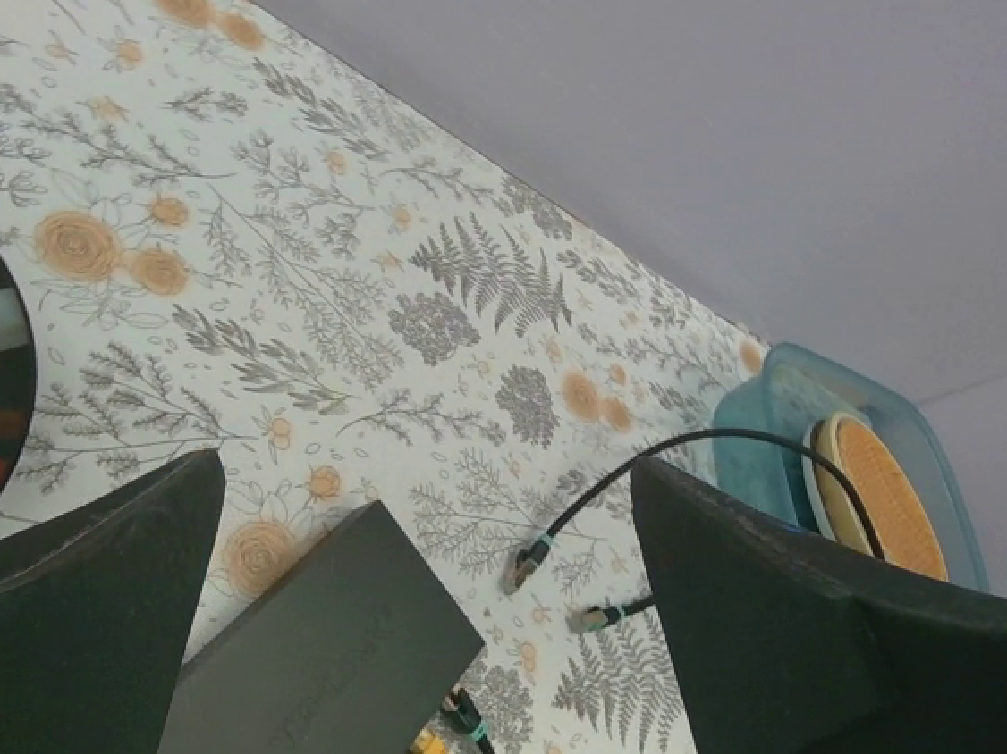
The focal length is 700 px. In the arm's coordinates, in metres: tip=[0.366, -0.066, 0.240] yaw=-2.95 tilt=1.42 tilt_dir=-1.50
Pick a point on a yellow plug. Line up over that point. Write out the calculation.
Yellow plug: pixel (431, 753)
Where the gripper would land: (126, 622)
Gap right in the picture ≈ 0.153 m
Gap up in the picture ≈ -0.048 m
Picture right, in the arm's axes = (cos(yaw), sin(yaw)) = (cos(-2.95), sin(-2.95)) = (-0.982, -0.190)
Picture up, in the arm's axes = (-sin(yaw), cos(yaw)) = (0.190, -0.982)
Move = gap right × picture right + gap up × picture up = 0.153 × (-0.982, -0.190) + (-0.048) × (0.190, -0.982) = (-0.159, 0.018) m
New position = tip + move = (0.366, -0.066) + (-0.159, 0.018) = (0.207, -0.048) m
Distance to move = √((-0.159)² + 0.018²) = 0.160 m
Lined up before the move (within 0.02 m)? 0.160 ≥ 0.02, so no
